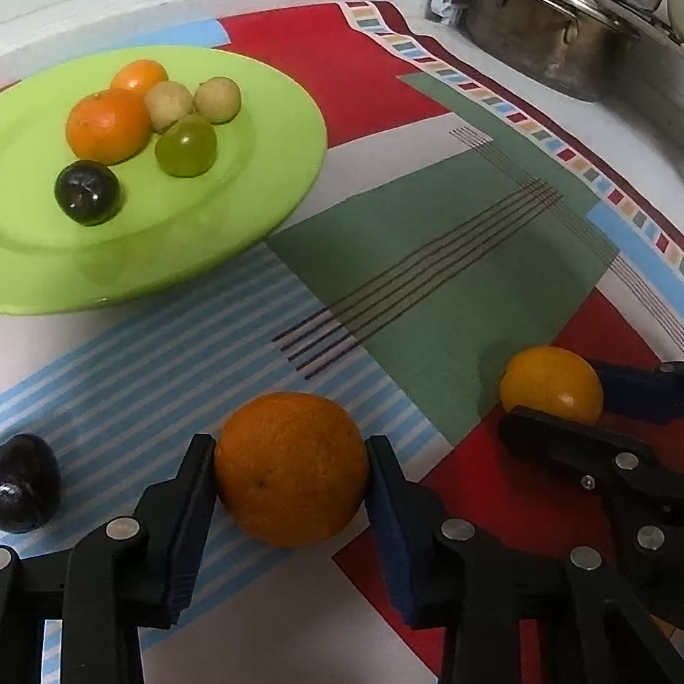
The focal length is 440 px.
With x increasing rightward in the image, would sorting the list [the orange near <292, 451>, the green fruit near <185, 151>] by ascending x leave it unchanged?
a. yes
b. no
b
Which direction should the orange near <292, 451> be nudged, right or left, to bring it sideways toward the green fruit near <185, 151> in the picture?
a. left
b. right
a
A time-of-flight sensor at the camera times light round trips. Which gives the shorter round trip: the orange near <292, 451> or the green fruit near <185, 151>?
a. the green fruit
b. the orange
b
